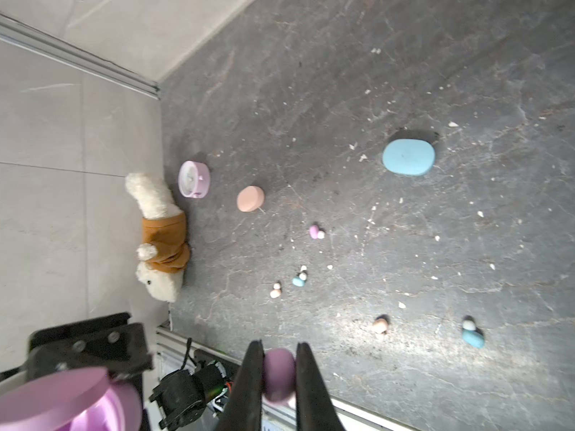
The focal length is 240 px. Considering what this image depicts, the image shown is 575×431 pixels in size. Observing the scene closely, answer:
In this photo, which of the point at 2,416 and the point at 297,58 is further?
the point at 297,58

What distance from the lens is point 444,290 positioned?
30.8 cm

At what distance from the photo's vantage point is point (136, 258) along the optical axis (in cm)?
71.9

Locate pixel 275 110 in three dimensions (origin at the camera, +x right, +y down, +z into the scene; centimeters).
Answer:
(-2.5, -19.0, 46.7)

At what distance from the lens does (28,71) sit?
1.845ft

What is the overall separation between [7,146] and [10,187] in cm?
8.8

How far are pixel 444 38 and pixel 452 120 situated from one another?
0.319 feet

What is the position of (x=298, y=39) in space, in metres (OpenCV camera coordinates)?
(0.018, -0.294, 0.434)

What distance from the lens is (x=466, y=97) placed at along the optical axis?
0.30 metres

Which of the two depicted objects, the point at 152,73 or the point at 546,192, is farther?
the point at 152,73

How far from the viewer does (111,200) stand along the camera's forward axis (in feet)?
2.23

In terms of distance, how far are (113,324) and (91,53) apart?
78.2 cm

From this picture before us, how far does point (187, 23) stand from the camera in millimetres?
585

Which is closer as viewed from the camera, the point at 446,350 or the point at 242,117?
the point at 446,350

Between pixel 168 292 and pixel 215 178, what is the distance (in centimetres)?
28.4

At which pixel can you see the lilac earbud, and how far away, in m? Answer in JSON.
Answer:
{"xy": [277, 372], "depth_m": 0.085}

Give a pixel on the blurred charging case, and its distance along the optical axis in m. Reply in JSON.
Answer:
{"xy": [50, 399], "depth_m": 0.106}

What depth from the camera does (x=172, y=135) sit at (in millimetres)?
689

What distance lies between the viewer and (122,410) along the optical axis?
0.12m
